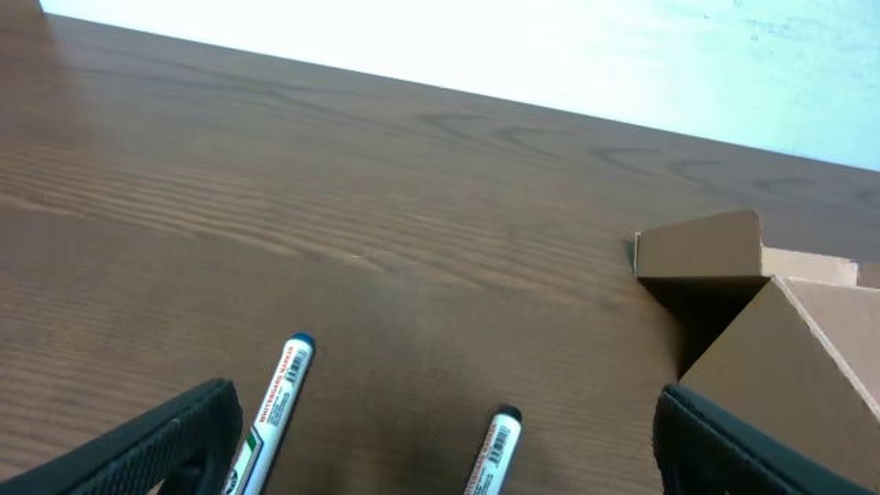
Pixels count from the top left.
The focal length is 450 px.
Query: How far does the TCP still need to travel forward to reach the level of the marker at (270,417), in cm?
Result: Counting only the direction the gripper points, the marker at (270,417) is ahead of the jaw tips by 8.8 centimetres.
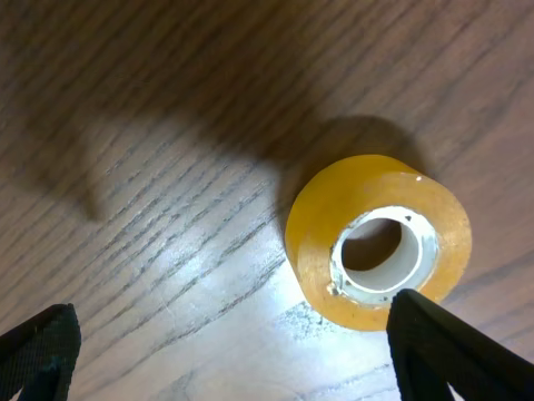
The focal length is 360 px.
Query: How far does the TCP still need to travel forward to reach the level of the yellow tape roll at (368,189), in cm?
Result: Counting only the direction the gripper points, the yellow tape roll at (368,189) is ahead of the jaw tips by 2.2 centimetres.
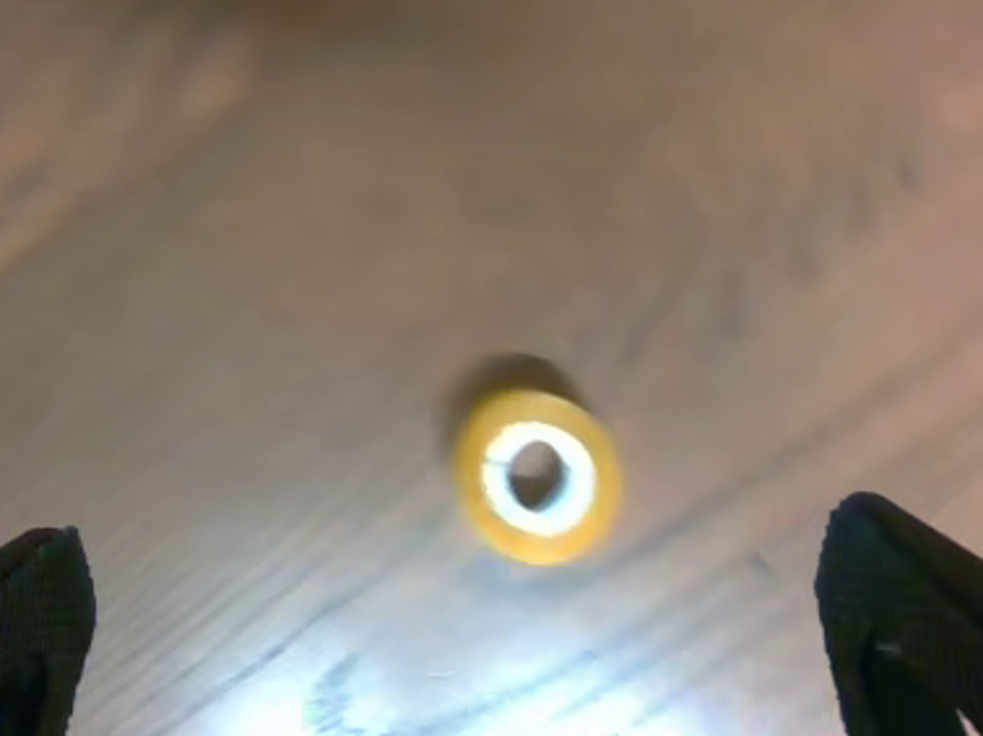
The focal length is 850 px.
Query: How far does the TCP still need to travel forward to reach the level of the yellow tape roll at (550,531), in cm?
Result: Counting only the direction the gripper points, the yellow tape roll at (550,531) is ahead of the jaw tips by 14.9 centimetres.
